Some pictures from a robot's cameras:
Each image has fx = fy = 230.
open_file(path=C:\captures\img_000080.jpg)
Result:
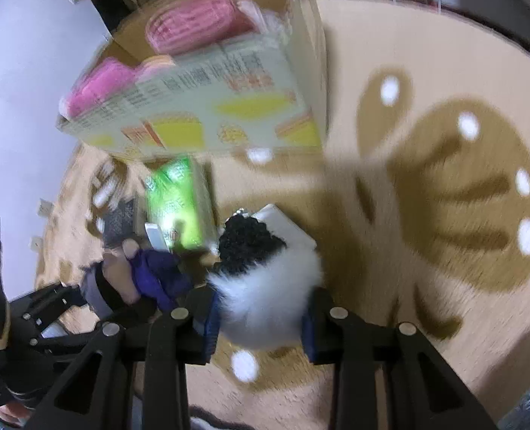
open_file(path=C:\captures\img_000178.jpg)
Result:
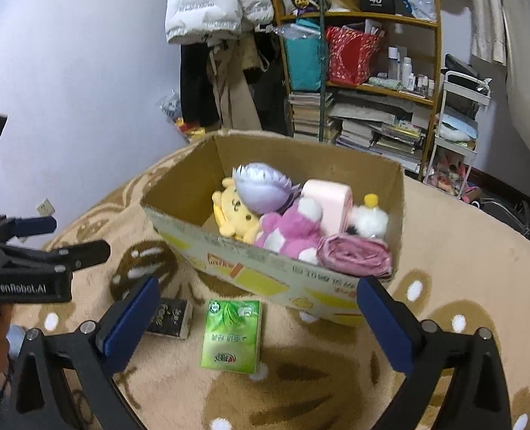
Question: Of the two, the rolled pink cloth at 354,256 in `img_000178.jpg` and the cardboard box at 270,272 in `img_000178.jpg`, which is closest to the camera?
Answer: The rolled pink cloth

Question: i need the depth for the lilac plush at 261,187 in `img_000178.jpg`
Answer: 0.230 m

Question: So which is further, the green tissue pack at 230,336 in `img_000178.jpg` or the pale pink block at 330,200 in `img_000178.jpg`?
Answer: The pale pink block

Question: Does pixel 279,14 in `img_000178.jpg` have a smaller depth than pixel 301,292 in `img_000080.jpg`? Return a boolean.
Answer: False

